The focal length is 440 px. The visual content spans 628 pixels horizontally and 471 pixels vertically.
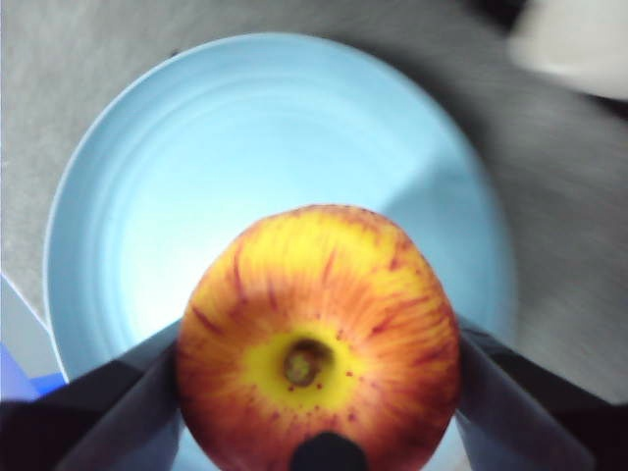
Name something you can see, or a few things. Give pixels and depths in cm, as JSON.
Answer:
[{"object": "blue plate", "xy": [244, 167], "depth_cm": 21.1}, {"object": "apple", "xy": [320, 343], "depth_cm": 9.3}]

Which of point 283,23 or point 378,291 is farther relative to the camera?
point 283,23

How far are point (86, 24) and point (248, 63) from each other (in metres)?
0.10

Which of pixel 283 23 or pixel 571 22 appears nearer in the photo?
pixel 571 22

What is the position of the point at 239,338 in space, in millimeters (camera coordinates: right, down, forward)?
(-17, 22, 92)

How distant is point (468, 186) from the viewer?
177 mm

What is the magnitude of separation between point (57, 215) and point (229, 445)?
0.525 feet

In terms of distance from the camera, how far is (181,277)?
213mm

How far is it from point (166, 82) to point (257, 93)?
4.1 centimetres

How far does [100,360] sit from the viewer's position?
8.11 inches

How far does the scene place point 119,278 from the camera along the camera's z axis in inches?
8.48

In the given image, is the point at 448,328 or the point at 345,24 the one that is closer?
the point at 448,328

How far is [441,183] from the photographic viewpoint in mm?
184

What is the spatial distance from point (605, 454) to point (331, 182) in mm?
151

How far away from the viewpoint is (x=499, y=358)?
0.331ft

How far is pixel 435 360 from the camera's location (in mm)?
92

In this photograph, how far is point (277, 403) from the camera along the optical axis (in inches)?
3.62

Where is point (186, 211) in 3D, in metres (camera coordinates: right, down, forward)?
(-0.066, -0.011, 0.215)
